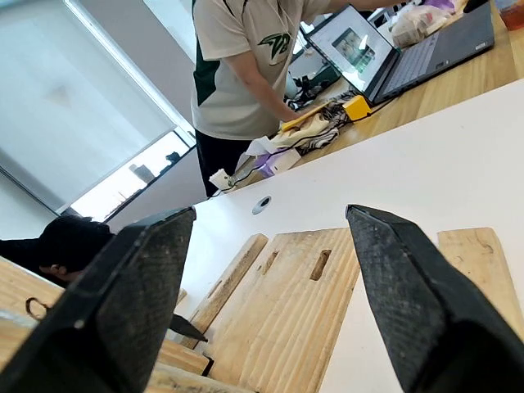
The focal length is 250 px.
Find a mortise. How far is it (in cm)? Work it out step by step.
Pixel: (322, 259)
Opposite edges: (313, 280), (326, 250)
Apparent size = sqrt((326 - 313)^2 + (280 - 250)^2) = 33 px
Physical size ≈ 3.5 cm
Depth = focal length * physical size / apparent size = 250 * 3.5 / 33 = 26.5 cm
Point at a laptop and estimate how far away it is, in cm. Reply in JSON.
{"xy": [381, 71], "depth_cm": 70.6}
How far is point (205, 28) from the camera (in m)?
0.78
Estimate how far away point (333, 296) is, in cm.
21.7
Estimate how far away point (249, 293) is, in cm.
29.1
